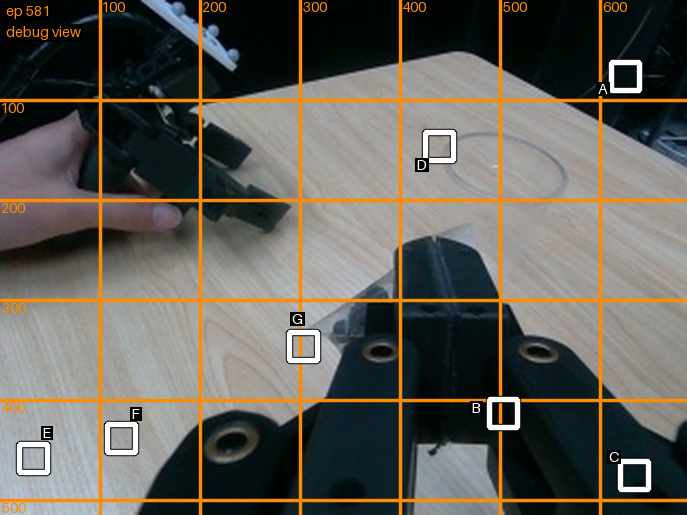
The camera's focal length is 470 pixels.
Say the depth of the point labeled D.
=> 442 millimetres
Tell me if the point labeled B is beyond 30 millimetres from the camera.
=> yes
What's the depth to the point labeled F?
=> 233 millimetres
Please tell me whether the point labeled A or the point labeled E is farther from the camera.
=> the point labeled A
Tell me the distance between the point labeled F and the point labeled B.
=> 216 millimetres
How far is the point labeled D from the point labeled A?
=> 1370 millimetres
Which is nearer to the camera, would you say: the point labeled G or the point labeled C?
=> the point labeled C
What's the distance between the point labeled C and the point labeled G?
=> 236 millimetres
